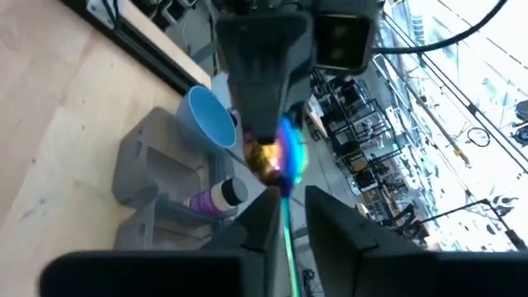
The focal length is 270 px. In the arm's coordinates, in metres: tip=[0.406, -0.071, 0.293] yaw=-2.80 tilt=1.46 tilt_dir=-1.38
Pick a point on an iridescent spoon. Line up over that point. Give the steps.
Iridescent spoon: pixel (275, 160)
Going straight down, the gripper lands: below the picture
Gap right in the picture ≈ -0.002 m
Gap up in the picture ≈ 0.028 m
Picture right, in the arm's axes = (cos(yaw), sin(yaw)) = (cos(-2.80), sin(-2.80)) = (-0.942, -0.335)
Picture up, in the arm's axes = (-sin(yaw), cos(yaw)) = (0.335, -0.942)
Move = gap right × picture right + gap up × picture up = -0.002 × (-0.942, -0.335) + 0.028 × (0.335, -0.942) = (0.011, -0.026) m
Target = tip + move = (0.406, -0.071) + (0.011, -0.026) = (0.417, -0.097) m
Distance to move = √(0.011² + (-0.026)²) = 0.028 m
Lined up before moving (within 0.02 m)? 0.028 ≥ 0.02, so no
